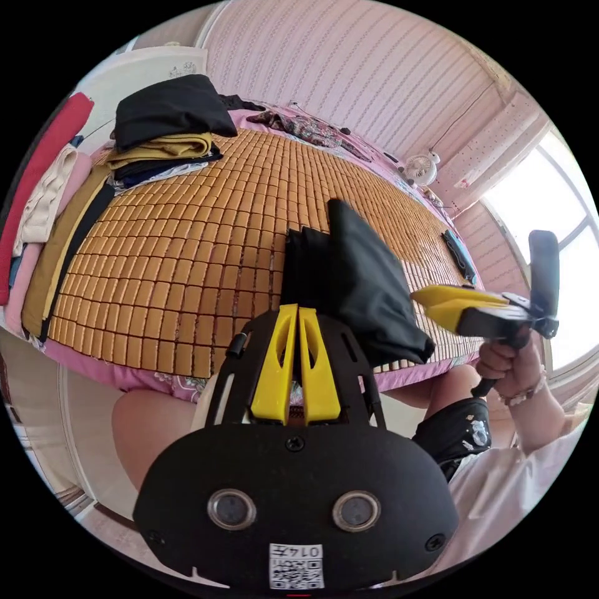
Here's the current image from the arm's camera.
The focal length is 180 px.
Input: Which one is closer to the lens, the point at 247,208 or the point at 399,162, in this image?
Output: The point at 247,208.
Input: Give an estimate of the distance between the point at 240,216 and the point at 235,211. (in mm)
Output: 14 mm.
Input: How far is the point at 410,214 away from the point at 282,200 in mm?
Output: 562 mm.
Input: Order the point at 410,214 and the point at 225,239 by distance to the camera: which is closest?
Output: The point at 225,239.
Input: camera to the point at 282,200 longer than camera to the point at 235,211? Answer yes or no.
Output: Yes.
